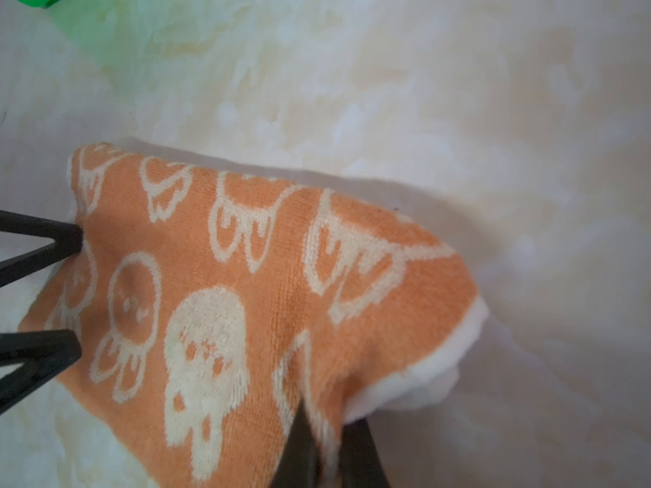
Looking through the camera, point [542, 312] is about 9 cm away.
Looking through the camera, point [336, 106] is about 13 cm away.
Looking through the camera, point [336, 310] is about 9 cm away.
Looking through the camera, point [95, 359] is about 16 cm away.
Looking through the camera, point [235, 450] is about 11 cm away.
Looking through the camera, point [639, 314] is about 8 cm away.
